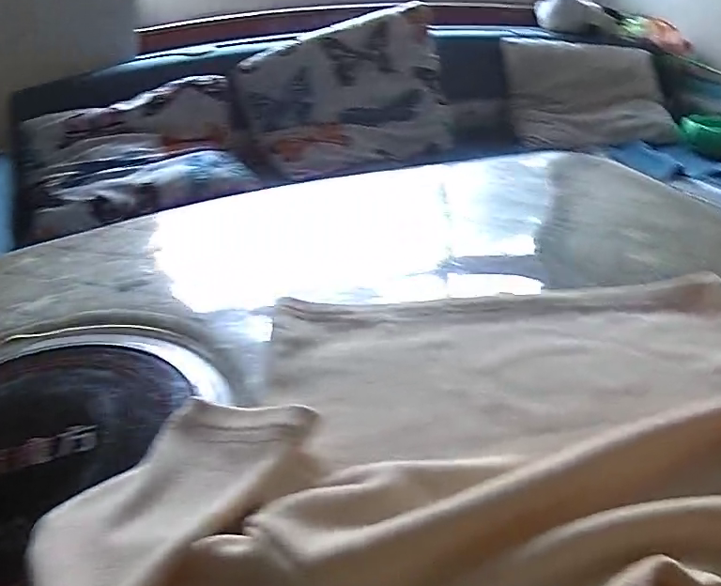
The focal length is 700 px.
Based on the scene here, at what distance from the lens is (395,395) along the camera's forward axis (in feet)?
1.057

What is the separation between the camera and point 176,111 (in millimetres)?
1871

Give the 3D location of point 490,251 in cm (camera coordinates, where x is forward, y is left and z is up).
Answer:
(48.9, -9.0, 3.0)

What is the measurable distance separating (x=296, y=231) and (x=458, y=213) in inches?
5.18

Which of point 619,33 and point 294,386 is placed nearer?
point 294,386

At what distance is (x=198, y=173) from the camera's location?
1738 millimetres

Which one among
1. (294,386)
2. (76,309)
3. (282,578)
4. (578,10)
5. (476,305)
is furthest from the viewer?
(578,10)

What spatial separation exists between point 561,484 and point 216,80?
1903 mm

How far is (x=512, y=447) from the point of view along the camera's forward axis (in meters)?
0.280

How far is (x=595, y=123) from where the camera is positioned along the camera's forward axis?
215.4 cm

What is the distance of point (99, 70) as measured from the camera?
1.900 m

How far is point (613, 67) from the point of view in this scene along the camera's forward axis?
2232mm

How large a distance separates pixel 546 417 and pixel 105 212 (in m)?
1.526

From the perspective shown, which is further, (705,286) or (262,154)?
(262,154)

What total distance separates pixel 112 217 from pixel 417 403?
57.90 inches

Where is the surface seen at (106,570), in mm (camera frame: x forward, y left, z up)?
(221, 94, -90)

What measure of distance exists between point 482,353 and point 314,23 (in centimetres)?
236.5

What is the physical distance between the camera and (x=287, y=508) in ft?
0.773

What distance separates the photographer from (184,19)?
2517 mm

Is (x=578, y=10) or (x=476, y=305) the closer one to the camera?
(x=476, y=305)

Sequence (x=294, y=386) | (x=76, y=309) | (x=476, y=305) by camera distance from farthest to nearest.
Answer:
(x=76, y=309) > (x=476, y=305) > (x=294, y=386)

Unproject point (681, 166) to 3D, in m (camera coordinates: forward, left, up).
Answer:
(1.844, -0.889, 0.398)

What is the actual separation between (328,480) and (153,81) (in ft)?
6.189
